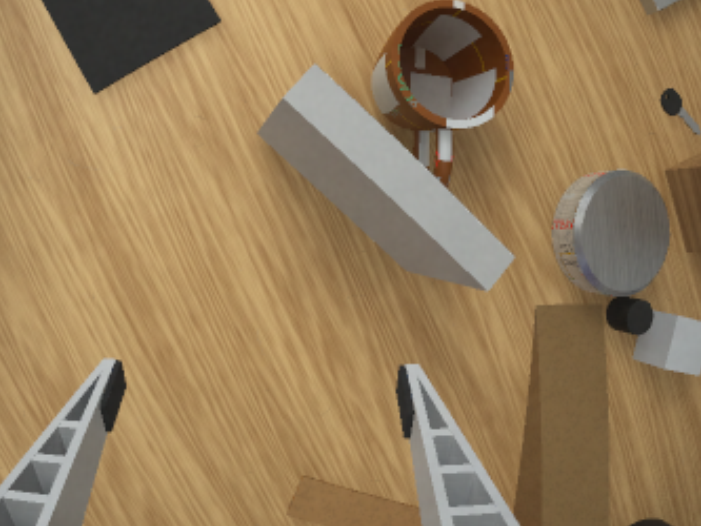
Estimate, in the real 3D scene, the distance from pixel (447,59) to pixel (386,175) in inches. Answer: ~6 inches
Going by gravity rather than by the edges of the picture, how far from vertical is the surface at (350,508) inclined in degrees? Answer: ~90 degrees
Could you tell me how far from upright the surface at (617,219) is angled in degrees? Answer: ~90 degrees
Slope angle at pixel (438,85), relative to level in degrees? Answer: ~0 degrees
